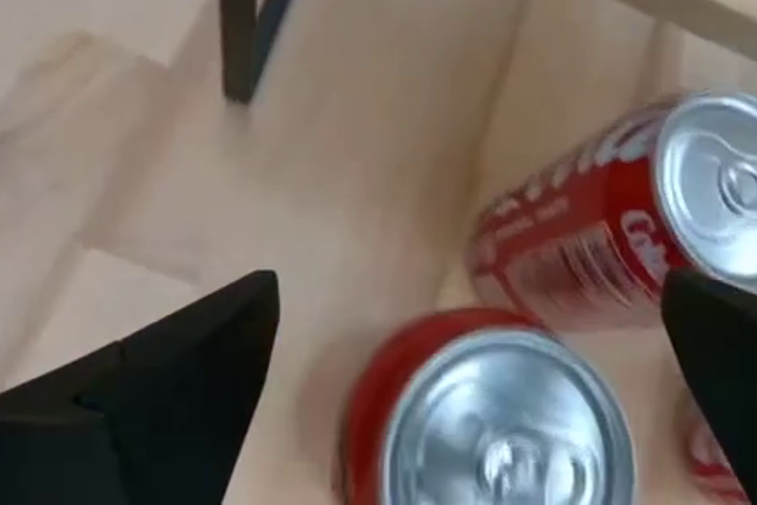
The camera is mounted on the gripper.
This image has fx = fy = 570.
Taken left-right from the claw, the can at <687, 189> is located 53 mm to the right.
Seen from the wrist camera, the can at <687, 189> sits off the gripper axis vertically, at 8 mm up.
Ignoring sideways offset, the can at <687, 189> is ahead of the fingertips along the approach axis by 32 mm.
